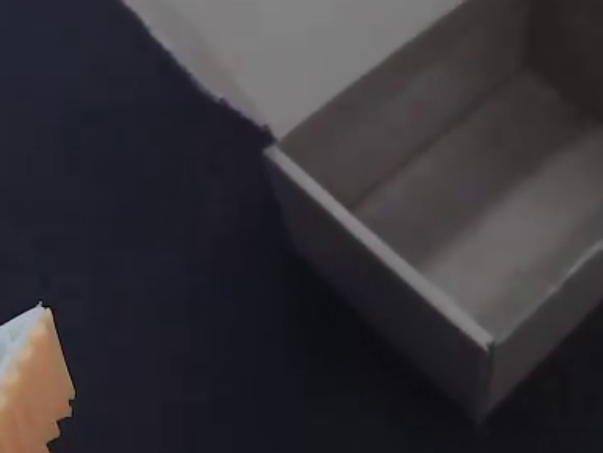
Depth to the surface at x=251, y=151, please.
46.3 cm
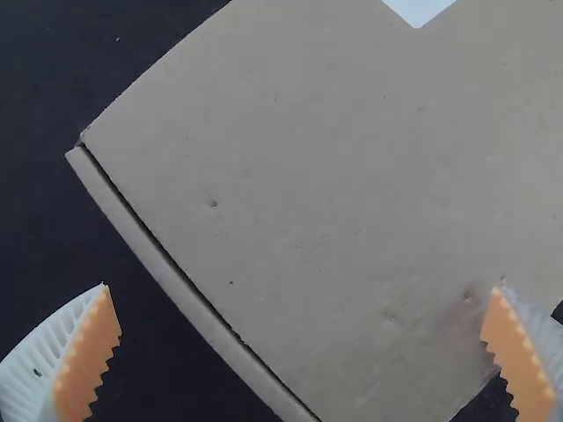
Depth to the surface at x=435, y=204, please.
12.8 cm
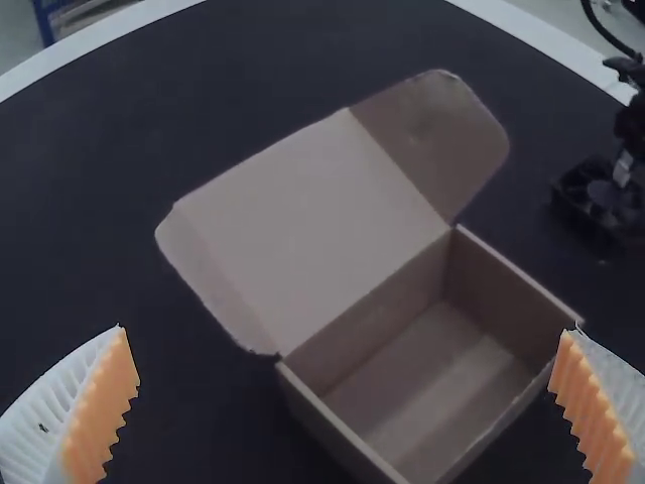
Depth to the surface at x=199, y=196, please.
36.4 cm
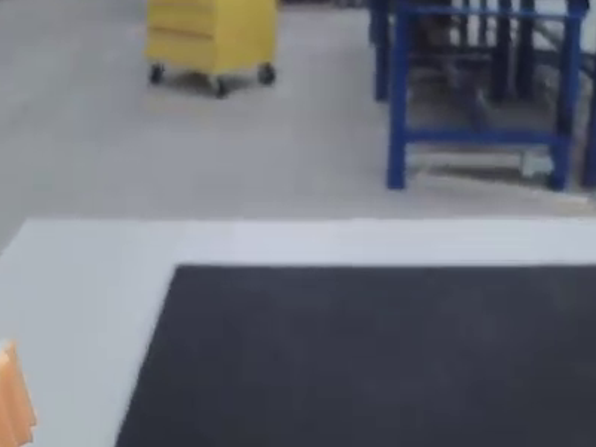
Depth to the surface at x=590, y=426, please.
69.5 cm
